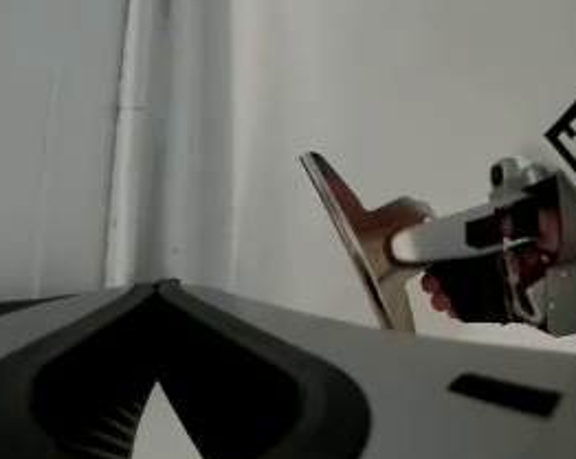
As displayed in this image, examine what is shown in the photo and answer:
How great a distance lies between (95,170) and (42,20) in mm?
500

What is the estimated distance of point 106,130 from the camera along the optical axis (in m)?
0.908

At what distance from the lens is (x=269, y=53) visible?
1.225m

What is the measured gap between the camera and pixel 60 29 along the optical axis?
68.5 centimetres

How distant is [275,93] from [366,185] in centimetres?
47.9

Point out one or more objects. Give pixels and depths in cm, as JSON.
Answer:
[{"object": "clipboard", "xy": [352, 229], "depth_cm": 26.6}]

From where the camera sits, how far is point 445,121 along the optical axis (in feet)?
3.524

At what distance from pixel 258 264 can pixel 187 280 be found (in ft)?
0.906

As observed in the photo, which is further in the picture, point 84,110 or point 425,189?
point 425,189

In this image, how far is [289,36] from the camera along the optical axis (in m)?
1.193

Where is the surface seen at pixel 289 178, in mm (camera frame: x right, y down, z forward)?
(8, -182, 1253)

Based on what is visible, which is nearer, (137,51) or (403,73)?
(137,51)

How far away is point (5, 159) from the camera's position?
2.049ft

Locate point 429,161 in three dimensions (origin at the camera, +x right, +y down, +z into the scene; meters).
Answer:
(0.461, -0.196, 1.103)

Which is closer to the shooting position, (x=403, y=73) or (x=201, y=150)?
(x=403, y=73)

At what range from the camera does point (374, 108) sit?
113.2cm

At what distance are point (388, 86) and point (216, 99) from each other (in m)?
0.673

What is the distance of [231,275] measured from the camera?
4.512ft
